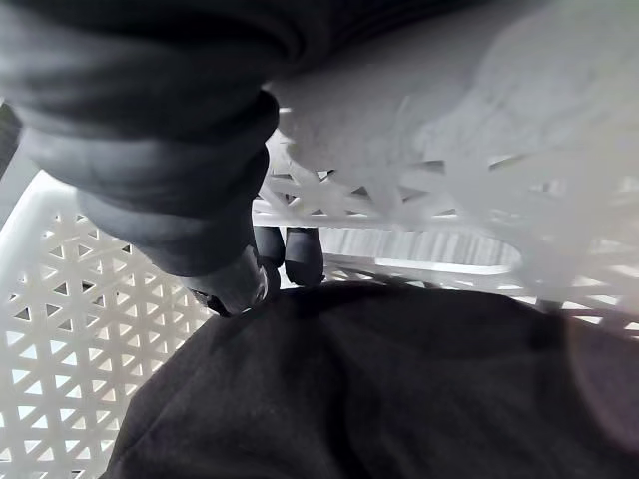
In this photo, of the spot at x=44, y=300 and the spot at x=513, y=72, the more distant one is the spot at x=44, y=300.
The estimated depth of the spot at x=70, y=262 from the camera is 15.1 cm.
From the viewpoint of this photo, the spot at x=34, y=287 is 13.5 cm away.
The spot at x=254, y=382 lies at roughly 11.5 cm from the camera.
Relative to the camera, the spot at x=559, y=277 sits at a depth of 10.3 cm.
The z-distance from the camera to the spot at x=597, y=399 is 10.2 cm.
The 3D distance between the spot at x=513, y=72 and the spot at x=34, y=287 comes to 18.6 cm.
